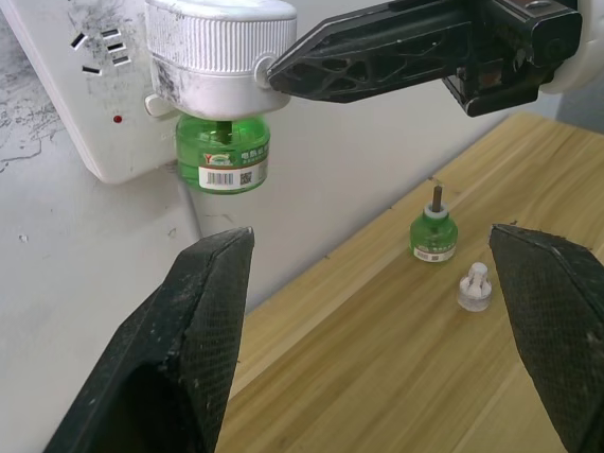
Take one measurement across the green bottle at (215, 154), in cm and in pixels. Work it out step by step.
Actual size ≈ 4.1 cm
Opposite edges: (177, 154), (268, 156)
Size in pixels = √((268 - 177)² + (156 - 154)²) = 91 px
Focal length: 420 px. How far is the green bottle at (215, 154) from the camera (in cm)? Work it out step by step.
Distance from the camera = focal length · actual size / size in pixels = 420 · 4.1 / 91 = 18.9 cm
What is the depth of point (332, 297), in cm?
37.1
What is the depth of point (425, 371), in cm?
30.7
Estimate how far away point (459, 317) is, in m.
0.339
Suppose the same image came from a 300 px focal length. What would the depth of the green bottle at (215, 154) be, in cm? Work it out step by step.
Distance from the camera = focal length · actual size / size in pixels = 300 · 4.1 / 91 = 13.5 cm
